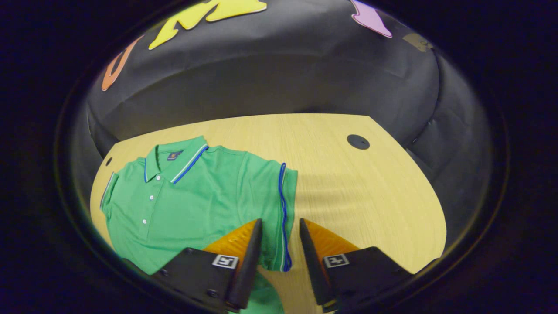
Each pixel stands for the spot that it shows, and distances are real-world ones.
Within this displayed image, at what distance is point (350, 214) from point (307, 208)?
0.06 metres

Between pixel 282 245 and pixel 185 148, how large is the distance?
28.0 centimetres

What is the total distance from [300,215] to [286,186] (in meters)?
0.05

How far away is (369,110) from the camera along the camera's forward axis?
357 millimetres

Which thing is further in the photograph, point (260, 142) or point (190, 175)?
point (260, 142)

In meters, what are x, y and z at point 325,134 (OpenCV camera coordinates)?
(0.102, -0.067, 0.292)

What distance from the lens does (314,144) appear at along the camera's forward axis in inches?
10.38

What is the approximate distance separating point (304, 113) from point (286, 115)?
0.05m

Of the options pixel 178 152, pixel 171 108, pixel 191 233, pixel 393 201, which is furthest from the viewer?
pixel 171 108

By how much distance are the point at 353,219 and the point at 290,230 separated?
0.08 metres

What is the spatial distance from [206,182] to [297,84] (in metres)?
0.32

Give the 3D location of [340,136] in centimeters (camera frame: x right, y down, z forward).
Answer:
(13.4, -6.1, 28.5)

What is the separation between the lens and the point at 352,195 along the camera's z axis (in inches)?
6.84

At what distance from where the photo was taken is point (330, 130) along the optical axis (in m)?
0.30

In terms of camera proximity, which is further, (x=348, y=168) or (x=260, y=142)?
(x=260, y=142)

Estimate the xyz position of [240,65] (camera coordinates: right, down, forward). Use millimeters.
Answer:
(-89, -248, 238)

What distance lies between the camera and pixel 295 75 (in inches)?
10.91

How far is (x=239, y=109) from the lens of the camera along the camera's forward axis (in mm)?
343

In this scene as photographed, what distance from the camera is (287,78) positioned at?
0.28 meters

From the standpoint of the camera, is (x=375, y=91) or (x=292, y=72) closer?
(x=292, y=72)

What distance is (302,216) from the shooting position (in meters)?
0.15

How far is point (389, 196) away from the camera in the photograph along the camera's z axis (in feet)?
0.53

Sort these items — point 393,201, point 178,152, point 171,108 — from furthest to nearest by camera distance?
point 171,108
point 178,152
point 393,201
